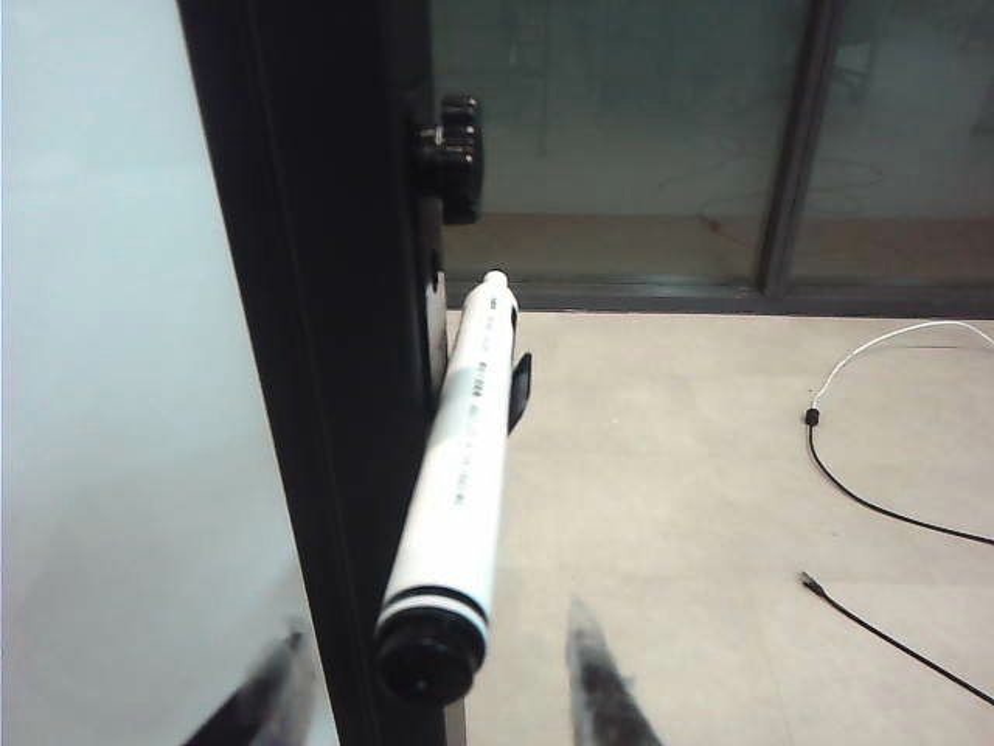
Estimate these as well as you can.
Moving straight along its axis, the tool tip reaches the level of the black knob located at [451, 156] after 57 millimetres.
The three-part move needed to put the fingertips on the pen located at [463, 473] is 1 millimetre right, 4 millimetres up and 31 millimetres forward.
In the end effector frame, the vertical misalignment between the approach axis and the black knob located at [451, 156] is 51 millimetres up.
